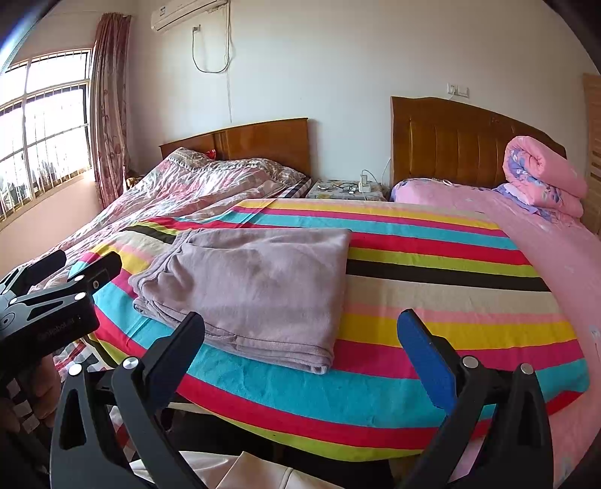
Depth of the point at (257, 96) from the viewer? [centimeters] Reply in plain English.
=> From the viewpoint of this photo, the point at (257, 96) is 152.4 centimeters away.
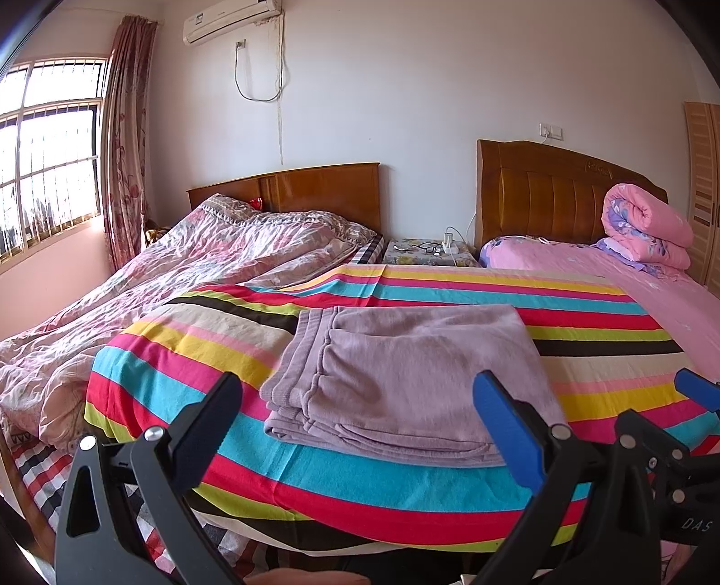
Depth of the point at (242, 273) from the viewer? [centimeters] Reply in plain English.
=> From the viewpoint of this photo, the point at (242, 273) is 102.2 centimeters away.
